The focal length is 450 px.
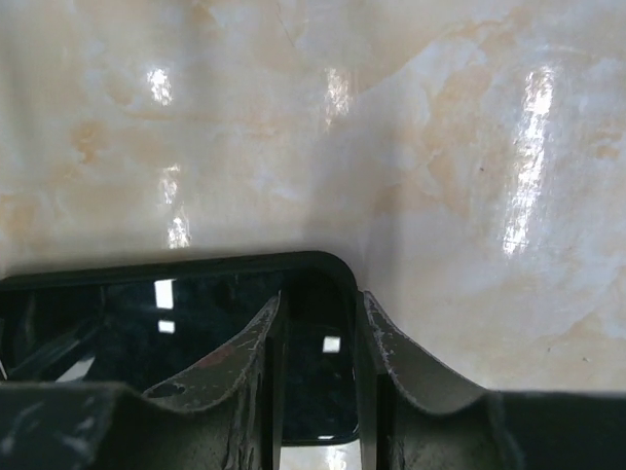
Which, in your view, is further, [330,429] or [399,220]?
[330,429]

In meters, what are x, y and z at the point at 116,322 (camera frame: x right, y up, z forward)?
(-0.074, -0.033, 0.170)

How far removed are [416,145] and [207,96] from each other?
67mm

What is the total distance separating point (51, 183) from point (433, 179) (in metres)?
0.133

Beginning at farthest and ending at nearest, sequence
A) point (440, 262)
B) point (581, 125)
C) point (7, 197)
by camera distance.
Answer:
point (7, 197) > point (440, 262) > point (581, 125)

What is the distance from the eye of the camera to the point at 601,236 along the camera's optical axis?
13.2 centimetres

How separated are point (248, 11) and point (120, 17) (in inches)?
1.59

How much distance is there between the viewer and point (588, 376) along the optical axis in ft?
0.491

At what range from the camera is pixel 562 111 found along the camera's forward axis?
0.123 meters

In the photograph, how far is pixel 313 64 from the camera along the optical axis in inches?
5.16

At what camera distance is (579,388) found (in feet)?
0.498

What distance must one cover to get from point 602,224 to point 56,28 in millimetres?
180

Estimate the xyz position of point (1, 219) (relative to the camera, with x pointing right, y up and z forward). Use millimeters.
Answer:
(-118, 6, 172)

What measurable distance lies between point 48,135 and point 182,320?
7.9 centimetres

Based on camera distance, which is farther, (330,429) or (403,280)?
(330,429)

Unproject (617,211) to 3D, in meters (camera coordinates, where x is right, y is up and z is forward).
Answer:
(0.092, 0.007, 0.129)

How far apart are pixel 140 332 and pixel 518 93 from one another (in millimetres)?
153

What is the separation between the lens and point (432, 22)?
0.398 ft

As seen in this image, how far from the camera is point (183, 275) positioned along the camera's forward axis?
0.160 metres

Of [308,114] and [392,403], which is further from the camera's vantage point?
[308,114]

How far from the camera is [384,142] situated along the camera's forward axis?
0.135 metres

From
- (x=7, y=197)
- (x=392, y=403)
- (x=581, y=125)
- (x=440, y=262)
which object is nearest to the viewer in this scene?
(x=392, y=403)

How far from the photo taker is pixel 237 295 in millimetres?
158
